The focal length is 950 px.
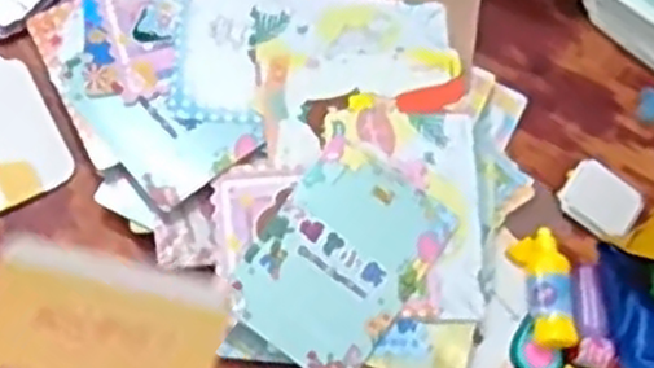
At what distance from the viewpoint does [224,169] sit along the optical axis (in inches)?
15.34

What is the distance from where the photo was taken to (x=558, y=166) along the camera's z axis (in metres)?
0.425

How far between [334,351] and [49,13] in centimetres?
19.8

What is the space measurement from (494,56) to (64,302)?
0.844 ft

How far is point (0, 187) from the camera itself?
398 mm

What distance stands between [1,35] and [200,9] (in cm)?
9.1

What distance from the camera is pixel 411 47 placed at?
42.3 cm

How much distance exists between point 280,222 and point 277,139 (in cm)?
3.6

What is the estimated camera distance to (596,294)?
15.48 inches

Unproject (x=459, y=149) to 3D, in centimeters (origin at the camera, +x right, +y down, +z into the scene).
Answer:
(5.5, -1.5, 40.4)

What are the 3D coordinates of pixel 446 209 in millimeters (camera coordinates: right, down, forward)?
(48, 10, 395)

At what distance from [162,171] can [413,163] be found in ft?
0.341

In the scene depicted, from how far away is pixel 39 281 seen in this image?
0.778ft

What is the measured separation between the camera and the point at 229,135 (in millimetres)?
396

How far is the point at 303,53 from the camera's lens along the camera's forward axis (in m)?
0.411

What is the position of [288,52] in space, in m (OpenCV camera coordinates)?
(-0.017, -0.057, 0.410)

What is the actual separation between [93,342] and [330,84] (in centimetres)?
19.3

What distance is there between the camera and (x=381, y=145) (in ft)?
1.316
